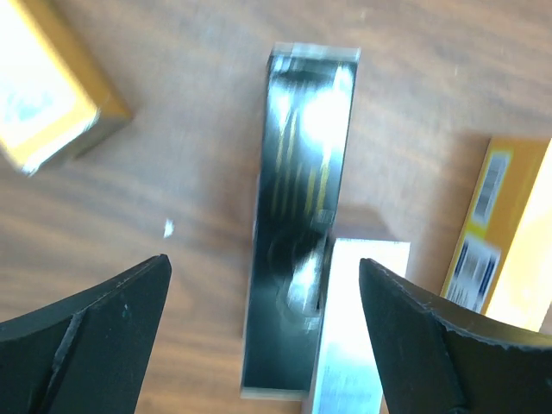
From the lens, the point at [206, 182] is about 0.207 m away.
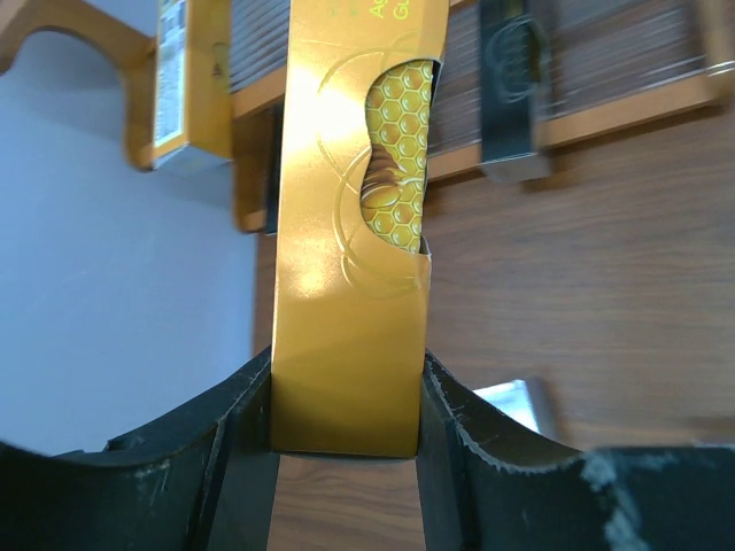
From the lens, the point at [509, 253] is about 0.380 m away.
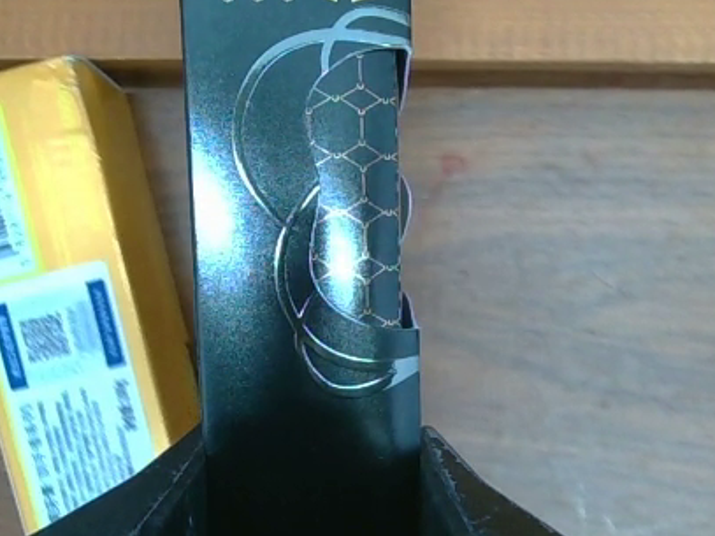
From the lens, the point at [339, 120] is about 0.120 m away.
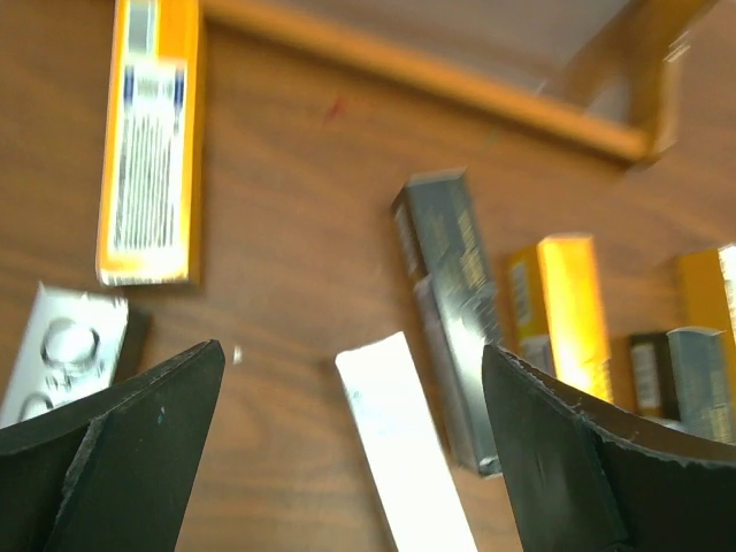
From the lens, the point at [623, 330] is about 0.351 m away.
